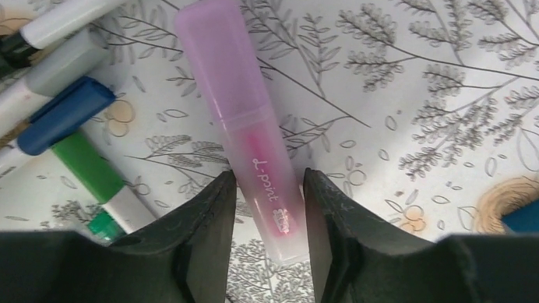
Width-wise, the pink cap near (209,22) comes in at 0.025 m.
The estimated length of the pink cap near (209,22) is 0.043 m.
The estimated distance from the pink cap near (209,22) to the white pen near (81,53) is 0.047 m.
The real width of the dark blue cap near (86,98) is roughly 0.015 m.
